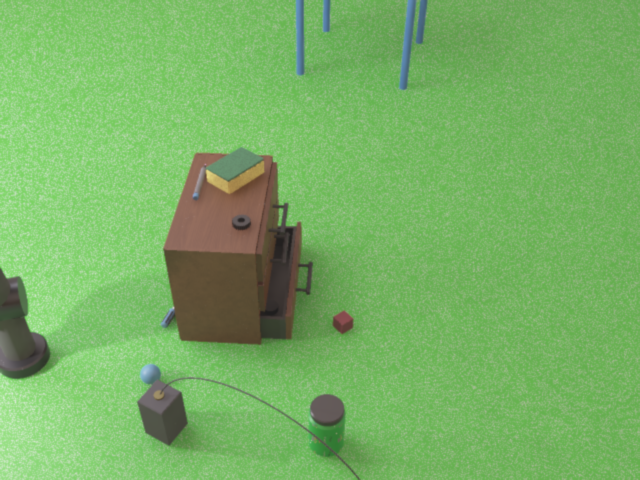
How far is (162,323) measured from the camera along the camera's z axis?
1.57m

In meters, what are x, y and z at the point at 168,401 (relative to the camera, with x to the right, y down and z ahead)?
(-0.287, 0.306, 1.298)

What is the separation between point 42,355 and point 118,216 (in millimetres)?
514

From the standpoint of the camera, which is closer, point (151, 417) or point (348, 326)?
point (151, 417)

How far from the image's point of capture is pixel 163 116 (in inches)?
89.47

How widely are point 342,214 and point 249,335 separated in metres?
0.52

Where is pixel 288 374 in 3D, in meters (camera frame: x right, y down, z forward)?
(-0.068, 0.291, 1.485)

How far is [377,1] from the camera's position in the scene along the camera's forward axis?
3.02 metres

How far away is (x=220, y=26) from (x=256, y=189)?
1.51 metres

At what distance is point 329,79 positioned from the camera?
2478 mm

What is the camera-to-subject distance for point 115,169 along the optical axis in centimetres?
204.4

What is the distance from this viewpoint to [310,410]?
4.196ft

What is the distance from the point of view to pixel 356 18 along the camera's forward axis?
113.34 inches

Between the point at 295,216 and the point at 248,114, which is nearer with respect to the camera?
the point at 295,216

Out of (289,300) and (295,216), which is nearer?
(289,300)

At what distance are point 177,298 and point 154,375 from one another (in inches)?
6.57

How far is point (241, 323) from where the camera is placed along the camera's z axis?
150.1 centimetres
